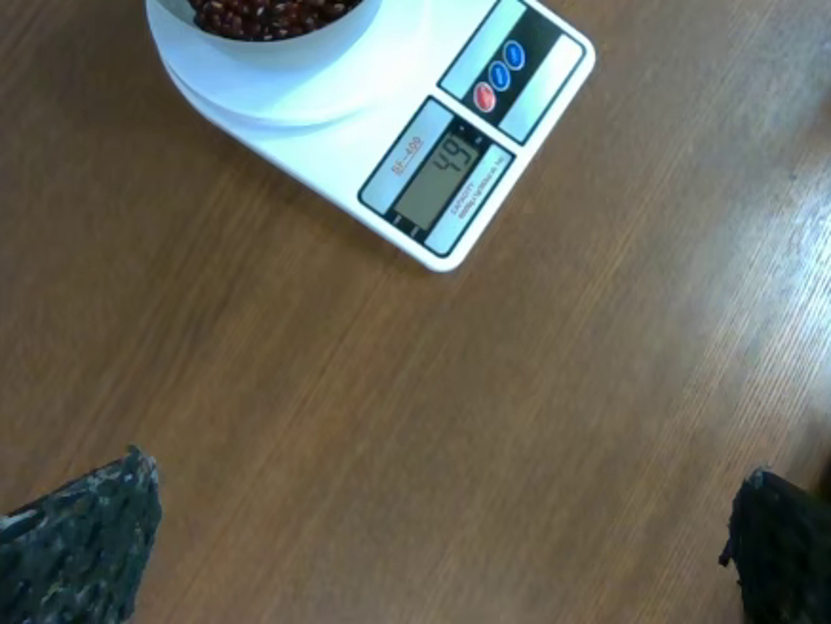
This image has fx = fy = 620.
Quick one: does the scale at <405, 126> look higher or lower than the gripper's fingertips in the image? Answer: Higher
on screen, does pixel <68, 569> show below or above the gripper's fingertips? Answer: Below
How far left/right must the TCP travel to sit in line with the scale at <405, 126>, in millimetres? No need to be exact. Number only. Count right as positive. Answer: -26
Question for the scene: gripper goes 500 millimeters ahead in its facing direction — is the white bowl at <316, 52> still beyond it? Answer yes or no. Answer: No
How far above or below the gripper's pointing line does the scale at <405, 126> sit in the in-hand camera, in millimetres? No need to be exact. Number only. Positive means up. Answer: 5
